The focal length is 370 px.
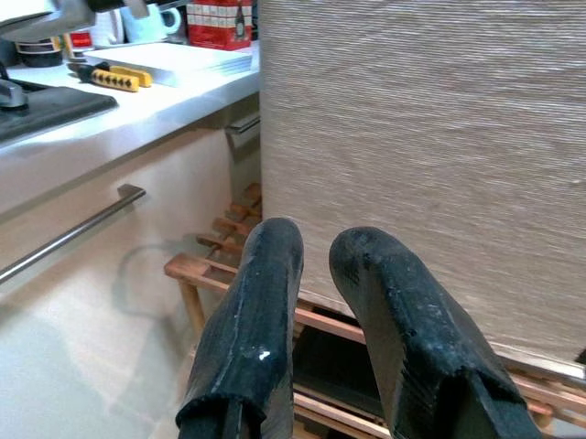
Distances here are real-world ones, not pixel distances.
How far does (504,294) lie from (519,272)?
0.082 ft

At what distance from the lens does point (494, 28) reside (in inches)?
8.52

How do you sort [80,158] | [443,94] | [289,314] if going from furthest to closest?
[80,158] > [443,94] > [289,314]

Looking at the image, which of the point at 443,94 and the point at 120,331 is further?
the point at 120,331

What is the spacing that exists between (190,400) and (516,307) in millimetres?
318

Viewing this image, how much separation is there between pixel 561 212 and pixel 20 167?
0.43 metres

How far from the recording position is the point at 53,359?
435mm

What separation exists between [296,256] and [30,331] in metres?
0.43

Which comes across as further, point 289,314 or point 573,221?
point 573,221

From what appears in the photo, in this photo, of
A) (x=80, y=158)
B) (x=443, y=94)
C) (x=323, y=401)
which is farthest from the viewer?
(x=323, y=401)

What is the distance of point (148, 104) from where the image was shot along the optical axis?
18.22 inches

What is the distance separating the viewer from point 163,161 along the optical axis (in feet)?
1.65

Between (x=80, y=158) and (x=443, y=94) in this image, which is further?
(x=80, y=158)

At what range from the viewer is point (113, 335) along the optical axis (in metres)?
0.52

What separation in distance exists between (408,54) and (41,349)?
0.47 m

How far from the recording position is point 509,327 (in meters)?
0.31

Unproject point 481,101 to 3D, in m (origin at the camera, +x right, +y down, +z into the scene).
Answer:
(0.123, -0.076, 0.238)

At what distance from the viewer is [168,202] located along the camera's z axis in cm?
53.7

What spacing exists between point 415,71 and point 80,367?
0.52 metres

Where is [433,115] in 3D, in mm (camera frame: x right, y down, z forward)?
(98, -72, 254)

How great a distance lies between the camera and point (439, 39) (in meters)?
0.23

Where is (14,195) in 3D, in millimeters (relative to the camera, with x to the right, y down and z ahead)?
(-247, -22, 327)

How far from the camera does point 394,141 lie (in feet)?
0.90
